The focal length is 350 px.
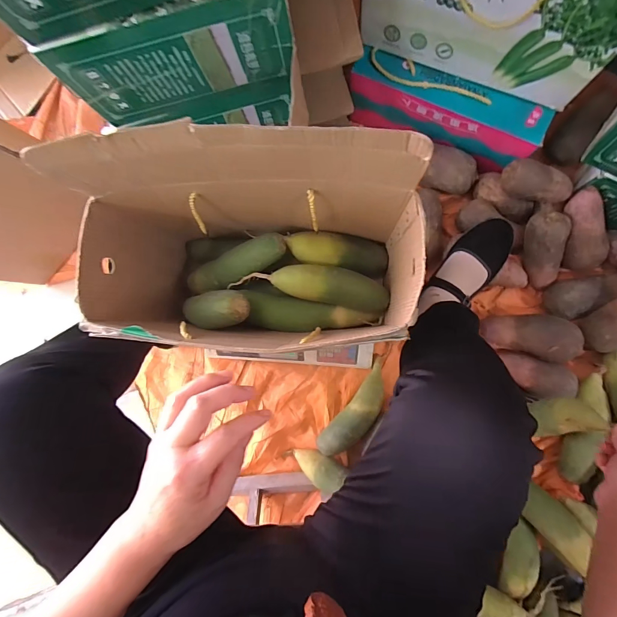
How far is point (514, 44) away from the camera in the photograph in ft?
1.607

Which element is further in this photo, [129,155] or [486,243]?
[486,243]

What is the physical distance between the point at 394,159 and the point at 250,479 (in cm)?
64.7

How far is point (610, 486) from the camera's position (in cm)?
41.8

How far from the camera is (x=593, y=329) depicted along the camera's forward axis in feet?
1.965

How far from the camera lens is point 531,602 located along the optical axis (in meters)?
0.596

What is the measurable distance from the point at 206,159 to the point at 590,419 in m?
0.616

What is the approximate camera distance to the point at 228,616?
0.315m

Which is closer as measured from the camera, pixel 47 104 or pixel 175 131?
pixel 175 131

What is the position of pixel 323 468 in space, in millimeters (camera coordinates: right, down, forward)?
(29, 304, 662)

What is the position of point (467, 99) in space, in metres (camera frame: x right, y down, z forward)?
(0.264, -0.347, 0.577)

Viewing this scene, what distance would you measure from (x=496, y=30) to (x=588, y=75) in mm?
143

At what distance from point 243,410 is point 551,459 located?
605 mm

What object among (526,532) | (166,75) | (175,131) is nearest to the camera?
(175,131)

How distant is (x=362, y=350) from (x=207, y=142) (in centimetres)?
47.2

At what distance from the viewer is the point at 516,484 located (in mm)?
267

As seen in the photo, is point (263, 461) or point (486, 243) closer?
point (486, 243)

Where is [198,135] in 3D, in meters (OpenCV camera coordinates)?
(-0.089, -0.141, 0.284)

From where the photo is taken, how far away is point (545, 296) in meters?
0.653

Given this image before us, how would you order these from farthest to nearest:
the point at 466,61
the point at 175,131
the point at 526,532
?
the point at 526,532 → the point at 466,61 → the point at 175,131

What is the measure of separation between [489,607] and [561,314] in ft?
1.701

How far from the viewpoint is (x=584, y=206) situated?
23.06 inches

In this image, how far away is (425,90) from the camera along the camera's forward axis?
58.5 centimetres
